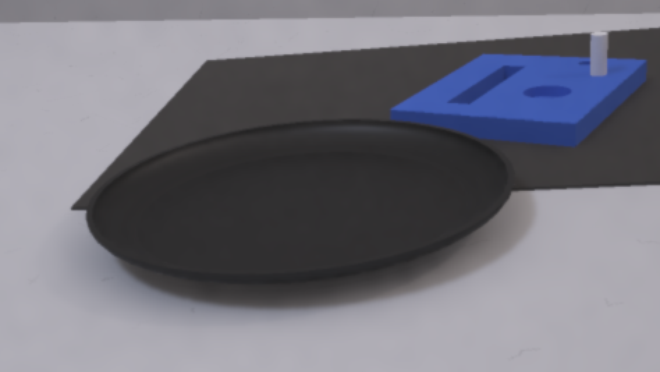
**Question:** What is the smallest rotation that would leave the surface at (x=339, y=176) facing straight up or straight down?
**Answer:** 0°.

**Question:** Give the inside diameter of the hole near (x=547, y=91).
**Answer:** 0.9 inches.

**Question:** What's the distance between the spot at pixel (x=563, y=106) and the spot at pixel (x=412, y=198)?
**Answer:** 4.6 inches.

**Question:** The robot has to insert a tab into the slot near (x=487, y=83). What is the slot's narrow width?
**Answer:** 0.5 inches.

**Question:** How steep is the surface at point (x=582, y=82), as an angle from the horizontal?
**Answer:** 0°.

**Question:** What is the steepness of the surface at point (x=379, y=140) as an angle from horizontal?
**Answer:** 26°.

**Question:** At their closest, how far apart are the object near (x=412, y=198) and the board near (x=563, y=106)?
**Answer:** 1.0 inches.

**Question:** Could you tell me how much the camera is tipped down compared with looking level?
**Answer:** 20°.

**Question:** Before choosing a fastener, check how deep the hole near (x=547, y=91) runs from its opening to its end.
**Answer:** 0.2 inches.

